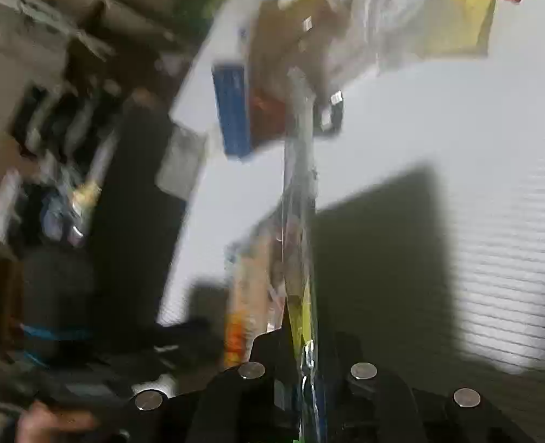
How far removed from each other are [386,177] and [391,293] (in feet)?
0.256

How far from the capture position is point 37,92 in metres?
1.048

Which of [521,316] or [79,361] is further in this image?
[79,361]

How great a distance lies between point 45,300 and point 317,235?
20.8 centimetres

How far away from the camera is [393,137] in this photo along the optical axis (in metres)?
0.220

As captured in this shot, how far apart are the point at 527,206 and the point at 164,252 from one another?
38.0 centimetres

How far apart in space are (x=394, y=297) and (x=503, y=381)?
82mm

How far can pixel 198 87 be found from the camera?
1.912ft

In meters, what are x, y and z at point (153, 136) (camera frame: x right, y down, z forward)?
(-0.149, -0.103, 0.389)

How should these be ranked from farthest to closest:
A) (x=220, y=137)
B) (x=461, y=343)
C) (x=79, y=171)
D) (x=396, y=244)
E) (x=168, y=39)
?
(x=168, y=39) → (x=79, y=171) → (x=220, y=137) → (x=396, y=244) → (x=461, y=343)

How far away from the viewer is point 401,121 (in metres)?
0.218

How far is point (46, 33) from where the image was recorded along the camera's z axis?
3.879 ft

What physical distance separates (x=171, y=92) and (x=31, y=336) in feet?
3.557

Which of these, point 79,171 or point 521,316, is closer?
point 521,316

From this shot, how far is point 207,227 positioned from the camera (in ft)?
1.238

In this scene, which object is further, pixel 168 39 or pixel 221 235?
pixel 168 39

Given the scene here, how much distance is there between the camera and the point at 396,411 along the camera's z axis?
0.062m

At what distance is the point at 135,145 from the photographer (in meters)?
0.374

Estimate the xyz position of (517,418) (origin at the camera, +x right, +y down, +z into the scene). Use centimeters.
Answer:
(11.3, 9.6, 10.7)

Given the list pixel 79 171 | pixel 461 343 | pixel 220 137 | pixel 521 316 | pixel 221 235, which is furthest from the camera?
pixel 79 171

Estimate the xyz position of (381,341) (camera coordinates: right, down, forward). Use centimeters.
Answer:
(6.3, 7.1, 18.1)

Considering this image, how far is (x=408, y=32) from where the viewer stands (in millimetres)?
202

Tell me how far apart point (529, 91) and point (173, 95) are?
1.146 meters
